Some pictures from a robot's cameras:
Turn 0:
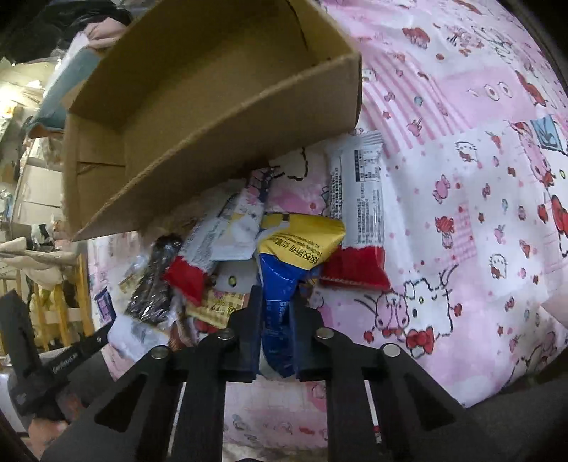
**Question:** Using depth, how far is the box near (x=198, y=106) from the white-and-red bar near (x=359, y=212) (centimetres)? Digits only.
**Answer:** 19.2

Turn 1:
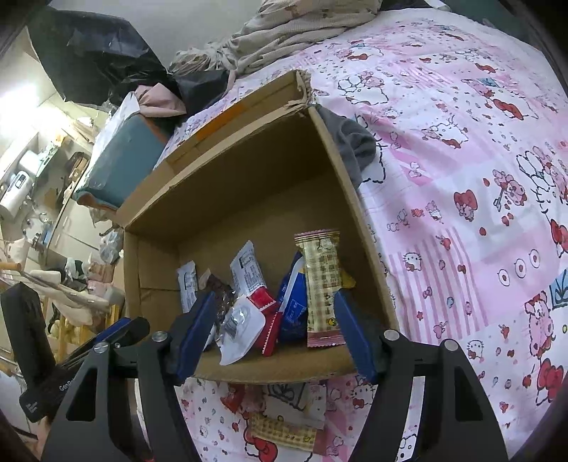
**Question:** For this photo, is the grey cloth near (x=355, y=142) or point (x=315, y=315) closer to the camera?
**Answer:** point (x=315, y=315)

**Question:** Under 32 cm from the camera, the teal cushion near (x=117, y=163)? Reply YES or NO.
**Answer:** NO

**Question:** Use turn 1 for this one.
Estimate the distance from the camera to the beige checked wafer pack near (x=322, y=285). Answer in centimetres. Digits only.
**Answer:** 16.7

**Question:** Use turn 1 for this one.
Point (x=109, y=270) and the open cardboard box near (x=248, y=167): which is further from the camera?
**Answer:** point (x=109, y=270)

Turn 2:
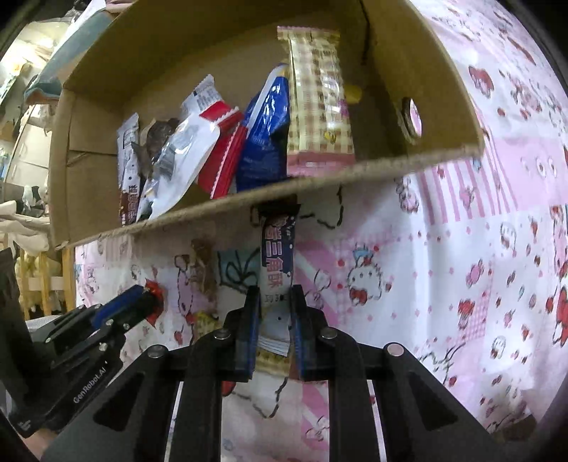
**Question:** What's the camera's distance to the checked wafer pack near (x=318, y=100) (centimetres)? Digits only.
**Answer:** 9.3

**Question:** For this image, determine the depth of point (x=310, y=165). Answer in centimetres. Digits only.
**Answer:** 10.3

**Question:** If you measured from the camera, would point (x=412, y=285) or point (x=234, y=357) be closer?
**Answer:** point (x=234, y=357)

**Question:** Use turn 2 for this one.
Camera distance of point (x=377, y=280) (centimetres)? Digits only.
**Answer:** 12.3

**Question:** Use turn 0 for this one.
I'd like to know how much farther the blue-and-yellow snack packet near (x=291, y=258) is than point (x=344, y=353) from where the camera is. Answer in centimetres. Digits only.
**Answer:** 4.8

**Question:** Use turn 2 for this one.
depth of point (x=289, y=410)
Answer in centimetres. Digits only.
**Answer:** 12.6

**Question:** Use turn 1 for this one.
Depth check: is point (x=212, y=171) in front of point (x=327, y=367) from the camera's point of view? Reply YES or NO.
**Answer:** NO

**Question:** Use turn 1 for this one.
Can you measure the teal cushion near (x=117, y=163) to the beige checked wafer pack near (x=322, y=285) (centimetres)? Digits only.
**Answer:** 68.3

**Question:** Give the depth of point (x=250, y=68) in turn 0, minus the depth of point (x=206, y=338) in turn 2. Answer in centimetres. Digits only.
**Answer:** 9.3

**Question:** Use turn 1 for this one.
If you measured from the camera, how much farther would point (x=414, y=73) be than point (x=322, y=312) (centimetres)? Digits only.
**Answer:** 8.8

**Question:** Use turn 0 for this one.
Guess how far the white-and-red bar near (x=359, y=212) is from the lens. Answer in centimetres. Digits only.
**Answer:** 12.5

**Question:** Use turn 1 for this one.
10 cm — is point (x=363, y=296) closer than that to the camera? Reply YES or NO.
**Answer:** NO

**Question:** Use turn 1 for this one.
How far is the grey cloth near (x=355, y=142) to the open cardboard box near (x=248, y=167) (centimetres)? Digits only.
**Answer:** 13.4

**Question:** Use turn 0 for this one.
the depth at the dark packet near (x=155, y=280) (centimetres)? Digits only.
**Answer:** 18.0

